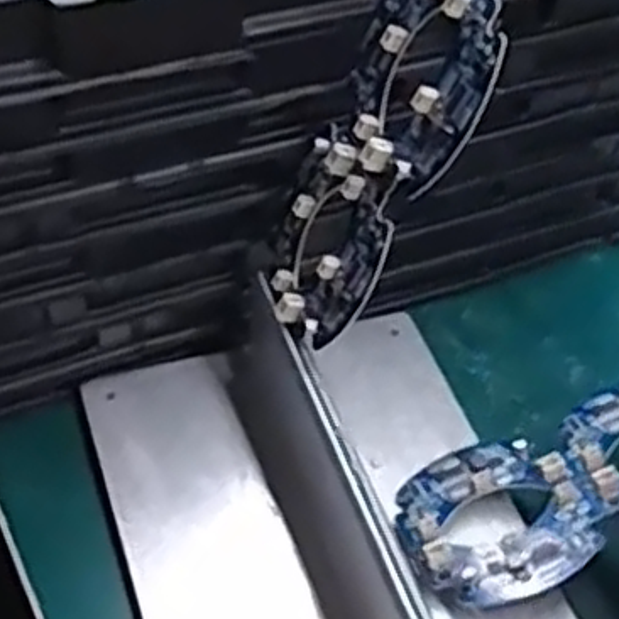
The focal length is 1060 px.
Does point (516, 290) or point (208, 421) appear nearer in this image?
point (208, 421)

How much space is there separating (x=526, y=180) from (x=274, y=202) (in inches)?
4.92

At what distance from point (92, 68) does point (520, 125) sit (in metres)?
0.185

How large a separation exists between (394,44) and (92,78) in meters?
0.091

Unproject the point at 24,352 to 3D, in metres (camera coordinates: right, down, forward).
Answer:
(-0.105, 0.016, 0.392)

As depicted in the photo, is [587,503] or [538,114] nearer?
[587,503]

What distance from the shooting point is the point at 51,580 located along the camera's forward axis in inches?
14.67

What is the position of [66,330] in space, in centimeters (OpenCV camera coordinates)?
(-8.9, 0.8, 39.2)

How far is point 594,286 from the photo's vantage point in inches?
19.25

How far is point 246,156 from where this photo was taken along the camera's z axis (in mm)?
371

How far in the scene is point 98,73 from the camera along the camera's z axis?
0.320 meters

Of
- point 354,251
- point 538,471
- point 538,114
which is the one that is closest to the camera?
point 354,251

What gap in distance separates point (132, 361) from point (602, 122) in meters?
0.219

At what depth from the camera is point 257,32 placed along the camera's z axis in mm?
338

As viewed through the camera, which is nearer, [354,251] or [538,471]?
[354,251]

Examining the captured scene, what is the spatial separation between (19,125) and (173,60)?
1.98 inches

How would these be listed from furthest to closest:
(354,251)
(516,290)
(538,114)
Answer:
(516,290)
(538,114)
(354,251)

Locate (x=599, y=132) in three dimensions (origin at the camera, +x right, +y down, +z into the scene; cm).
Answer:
(12.4, -7.5, 45.6)

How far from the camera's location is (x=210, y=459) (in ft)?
1.284

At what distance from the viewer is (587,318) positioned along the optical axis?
1.552 ft

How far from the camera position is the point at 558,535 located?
1.168ft

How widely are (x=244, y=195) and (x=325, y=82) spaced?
51 millimetres

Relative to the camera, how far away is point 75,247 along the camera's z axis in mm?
367
